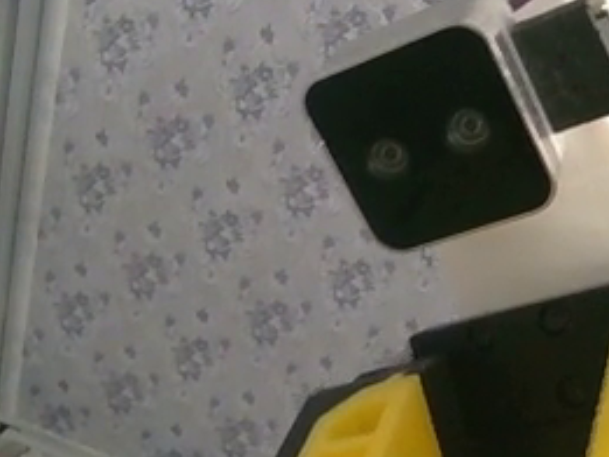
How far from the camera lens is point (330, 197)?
731 millimetres

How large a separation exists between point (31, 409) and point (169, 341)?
0.182 m

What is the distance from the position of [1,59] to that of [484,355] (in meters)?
0.639

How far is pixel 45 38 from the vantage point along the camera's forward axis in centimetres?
74.2

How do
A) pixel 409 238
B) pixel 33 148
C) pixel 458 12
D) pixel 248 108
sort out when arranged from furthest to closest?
1. pixel 33 148
2. pixel 248 108
3. pixel 409 238
4. pixel 458 12

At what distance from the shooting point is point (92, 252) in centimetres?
82.7

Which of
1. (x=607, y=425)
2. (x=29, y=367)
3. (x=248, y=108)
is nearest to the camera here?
(x=607, y=425)

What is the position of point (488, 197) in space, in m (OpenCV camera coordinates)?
(0.037, -0.006, 0.180)

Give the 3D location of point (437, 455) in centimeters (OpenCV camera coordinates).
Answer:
(2.5, 4.3, 17.1)

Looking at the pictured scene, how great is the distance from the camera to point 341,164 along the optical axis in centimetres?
18.8

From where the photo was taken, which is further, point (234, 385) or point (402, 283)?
point (234, 385)

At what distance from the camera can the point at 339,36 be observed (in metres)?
0.677

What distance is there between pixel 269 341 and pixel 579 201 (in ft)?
2.099

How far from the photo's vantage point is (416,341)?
192mm

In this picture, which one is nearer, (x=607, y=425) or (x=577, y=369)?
(x=607, y=425)

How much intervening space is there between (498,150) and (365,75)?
30 millimetres

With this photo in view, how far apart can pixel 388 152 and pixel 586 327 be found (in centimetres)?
5.2

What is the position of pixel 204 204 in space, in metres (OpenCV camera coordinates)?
(-0.081, -0.020, 0.771)

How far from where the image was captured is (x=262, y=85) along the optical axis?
71.2 cm

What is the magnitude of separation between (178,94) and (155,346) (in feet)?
0.789

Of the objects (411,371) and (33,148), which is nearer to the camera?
(411,371)

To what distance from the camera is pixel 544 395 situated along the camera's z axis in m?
0.179

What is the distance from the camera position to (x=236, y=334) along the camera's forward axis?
0.814m
